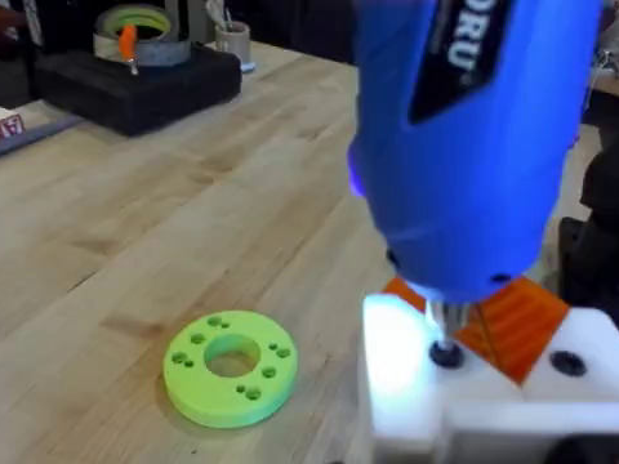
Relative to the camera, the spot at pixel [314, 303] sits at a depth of 0.398 metres.
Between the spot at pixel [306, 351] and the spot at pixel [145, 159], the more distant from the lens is the spot at pixel [145, 159].
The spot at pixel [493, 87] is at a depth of 0.099 metres.
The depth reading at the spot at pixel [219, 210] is 0.497 metres.
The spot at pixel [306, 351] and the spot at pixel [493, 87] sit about 0.287 metres from each other.
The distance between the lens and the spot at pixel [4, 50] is 3.237 metres.
